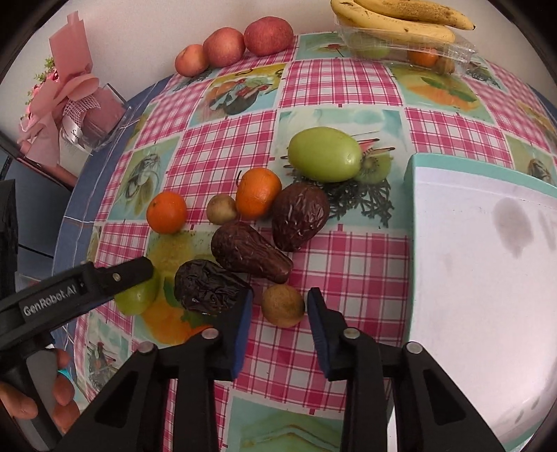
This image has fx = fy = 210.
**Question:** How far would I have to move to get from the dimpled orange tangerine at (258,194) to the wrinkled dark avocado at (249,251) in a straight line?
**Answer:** They're about 3.7 centimetres apart.

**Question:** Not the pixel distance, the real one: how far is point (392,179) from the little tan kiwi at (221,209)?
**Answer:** That's roughly 12.7 centimetres.

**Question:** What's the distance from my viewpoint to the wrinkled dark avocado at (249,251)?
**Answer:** About 12.4 centimetres from the camera.

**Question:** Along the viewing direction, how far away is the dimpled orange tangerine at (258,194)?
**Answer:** Somewhere near 13.2 centimetres.

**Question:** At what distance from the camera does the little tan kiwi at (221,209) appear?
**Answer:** I'd estimate 14.7 centimetres.

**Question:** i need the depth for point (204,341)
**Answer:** Its depth is about 7.0 centimetres.

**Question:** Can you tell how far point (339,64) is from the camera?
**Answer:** The camera is 19.0 centimetres from point (339,64).

